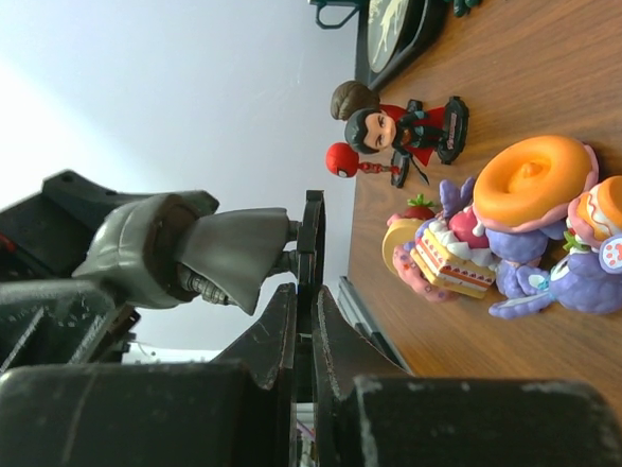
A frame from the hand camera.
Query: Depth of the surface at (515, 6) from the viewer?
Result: 28.5 cm
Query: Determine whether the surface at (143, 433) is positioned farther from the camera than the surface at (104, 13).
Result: no
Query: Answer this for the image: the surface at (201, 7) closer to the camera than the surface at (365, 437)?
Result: no
